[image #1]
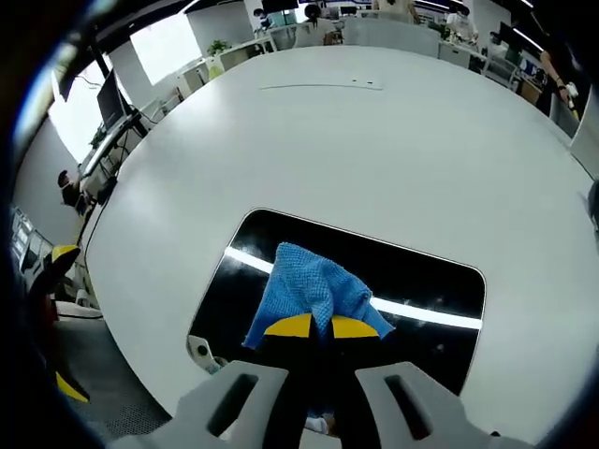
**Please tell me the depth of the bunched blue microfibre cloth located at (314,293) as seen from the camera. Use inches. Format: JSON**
{"result_in": 4.2}

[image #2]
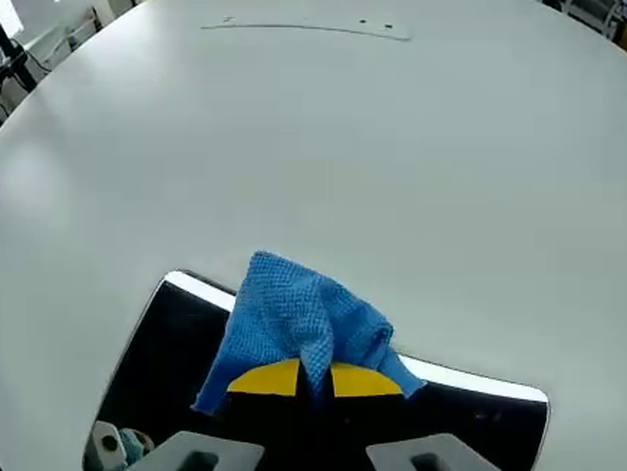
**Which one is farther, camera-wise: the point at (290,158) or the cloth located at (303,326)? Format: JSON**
{"result": "point at (290,158)"}

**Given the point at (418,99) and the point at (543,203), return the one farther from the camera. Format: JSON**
{"result": "point at (418,99)"}

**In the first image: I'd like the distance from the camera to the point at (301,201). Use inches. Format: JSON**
{"result_in": 7.5}

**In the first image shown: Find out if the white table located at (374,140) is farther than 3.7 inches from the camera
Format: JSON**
{"result": true}

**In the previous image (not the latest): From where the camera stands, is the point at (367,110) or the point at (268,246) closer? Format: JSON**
{"result": "point at (268,246)"}

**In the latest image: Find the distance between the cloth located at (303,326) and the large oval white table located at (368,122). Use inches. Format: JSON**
{"result_in": 6.5}

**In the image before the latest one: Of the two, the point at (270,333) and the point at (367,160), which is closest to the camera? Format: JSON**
{"result": "point at (270,333)"}

